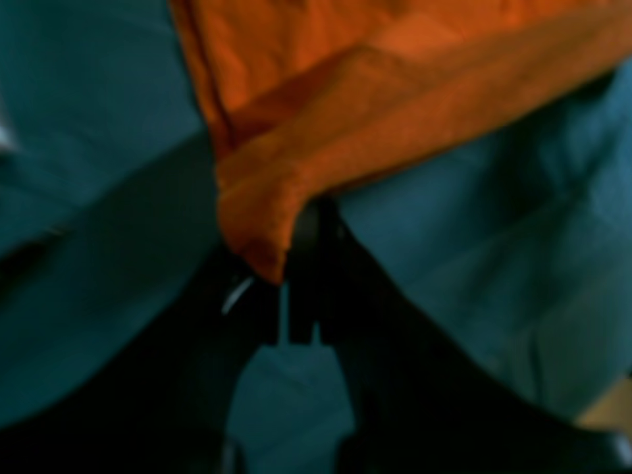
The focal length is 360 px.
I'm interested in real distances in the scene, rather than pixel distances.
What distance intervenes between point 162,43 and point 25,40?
0.08 metres

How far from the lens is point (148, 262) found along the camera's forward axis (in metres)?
0.22

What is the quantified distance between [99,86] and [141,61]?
30mm

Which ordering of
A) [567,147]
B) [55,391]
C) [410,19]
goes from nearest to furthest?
[55,391] → [410,19] → [567,147]

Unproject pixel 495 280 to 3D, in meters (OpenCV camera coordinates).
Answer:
(0.166, 0.040, 0.339)

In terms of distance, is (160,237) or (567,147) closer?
(160,237)

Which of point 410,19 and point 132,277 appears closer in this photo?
point 132,277

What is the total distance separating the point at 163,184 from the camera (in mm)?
227

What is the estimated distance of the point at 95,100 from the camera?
21.2cm

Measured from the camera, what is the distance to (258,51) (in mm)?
250

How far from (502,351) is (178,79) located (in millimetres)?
360

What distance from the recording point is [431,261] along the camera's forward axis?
31.0 centimetres

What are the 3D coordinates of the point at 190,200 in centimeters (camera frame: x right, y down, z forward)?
(-8.3, -2.4, 23.3)

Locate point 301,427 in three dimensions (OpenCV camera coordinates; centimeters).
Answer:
(-1.1, 14.4, 26.7)

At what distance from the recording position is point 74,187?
0.21 metres

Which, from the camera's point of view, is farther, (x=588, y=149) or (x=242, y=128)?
(x=588, y=149)

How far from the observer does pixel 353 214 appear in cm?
28.1

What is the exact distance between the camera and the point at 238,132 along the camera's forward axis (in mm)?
244

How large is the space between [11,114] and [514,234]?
0.40m

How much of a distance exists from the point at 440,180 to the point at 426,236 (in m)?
0.05

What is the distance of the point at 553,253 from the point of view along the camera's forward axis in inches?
14.51

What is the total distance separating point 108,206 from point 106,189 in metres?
0.01

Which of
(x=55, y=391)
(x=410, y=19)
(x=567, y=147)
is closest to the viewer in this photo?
(x=55, y=391)
